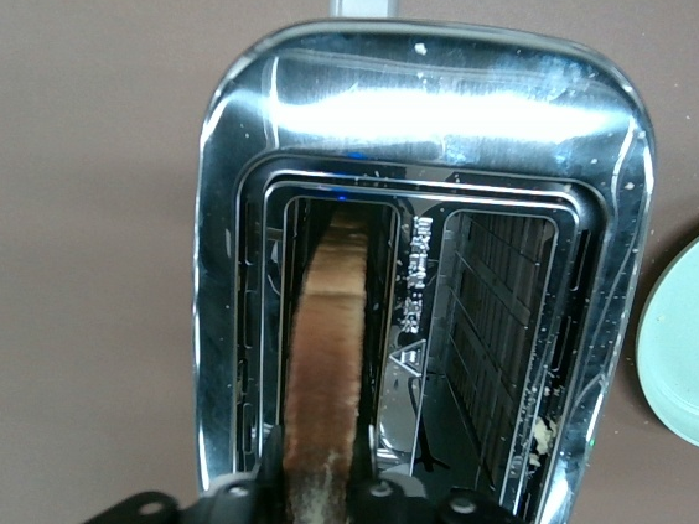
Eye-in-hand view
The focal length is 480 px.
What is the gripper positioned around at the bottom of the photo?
A slice of bread
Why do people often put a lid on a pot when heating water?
A lid keeps the heat in, so the water boils sooner.
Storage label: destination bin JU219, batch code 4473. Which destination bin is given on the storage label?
The destination bin is JU219.
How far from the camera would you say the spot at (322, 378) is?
about 129 mm
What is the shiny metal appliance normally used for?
It is normally used for browning slices of bread with heat.
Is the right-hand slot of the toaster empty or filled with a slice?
The right-hand slot has no slice in it, though there are some crumbs beside it.
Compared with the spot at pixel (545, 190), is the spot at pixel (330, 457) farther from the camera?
no
